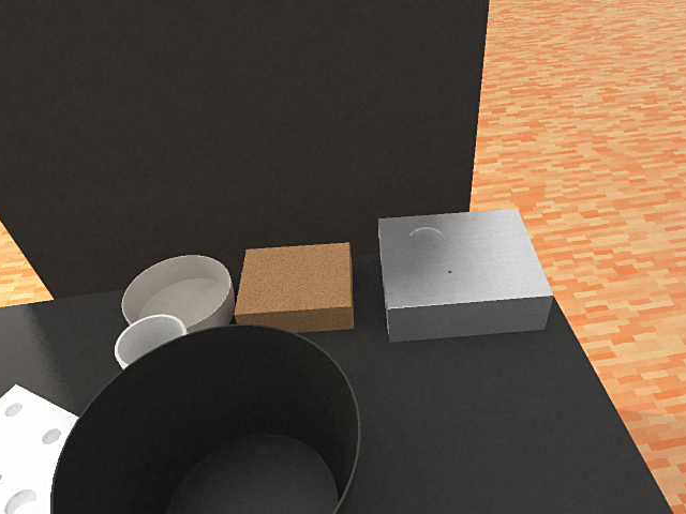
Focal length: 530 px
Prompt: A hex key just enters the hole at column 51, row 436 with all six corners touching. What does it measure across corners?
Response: 0.7 inches

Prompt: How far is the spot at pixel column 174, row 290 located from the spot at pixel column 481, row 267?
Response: 15.8 inches

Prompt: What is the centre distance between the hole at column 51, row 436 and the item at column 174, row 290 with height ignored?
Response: 7.8 inches

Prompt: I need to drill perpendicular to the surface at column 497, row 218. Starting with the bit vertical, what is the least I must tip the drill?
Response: 0 deg

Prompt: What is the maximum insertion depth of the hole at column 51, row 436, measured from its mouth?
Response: 0.3 inches

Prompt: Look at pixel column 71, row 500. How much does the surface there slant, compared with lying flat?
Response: 82 deg

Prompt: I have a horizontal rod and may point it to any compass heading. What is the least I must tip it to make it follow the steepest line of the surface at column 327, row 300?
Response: 0 deg

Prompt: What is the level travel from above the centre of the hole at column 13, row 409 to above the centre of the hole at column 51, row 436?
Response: 2.4 inches

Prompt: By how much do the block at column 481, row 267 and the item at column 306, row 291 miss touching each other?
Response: 1.6 inches

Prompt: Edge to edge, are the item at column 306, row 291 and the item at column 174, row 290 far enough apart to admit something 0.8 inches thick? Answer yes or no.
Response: no

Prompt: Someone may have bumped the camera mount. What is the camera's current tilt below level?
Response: 43 deg

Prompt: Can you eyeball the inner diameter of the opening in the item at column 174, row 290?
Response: 4.9 inches

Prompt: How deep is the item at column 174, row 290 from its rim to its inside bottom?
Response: 1.5 inches

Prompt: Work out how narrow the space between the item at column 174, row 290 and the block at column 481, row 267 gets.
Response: 7.4 inches

